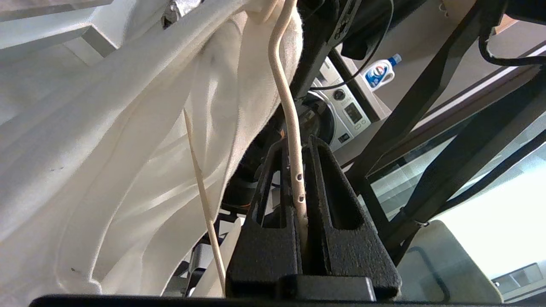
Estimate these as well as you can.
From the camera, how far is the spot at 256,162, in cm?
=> 53.0
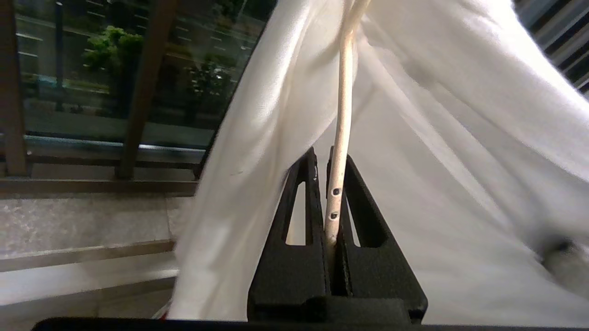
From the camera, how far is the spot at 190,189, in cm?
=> 57.4
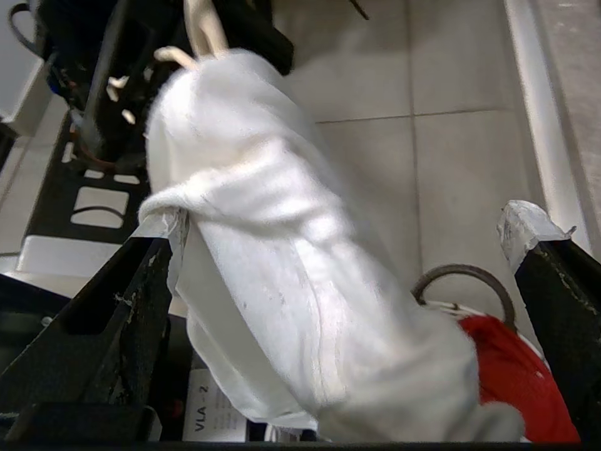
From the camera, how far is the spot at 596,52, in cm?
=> 69.4
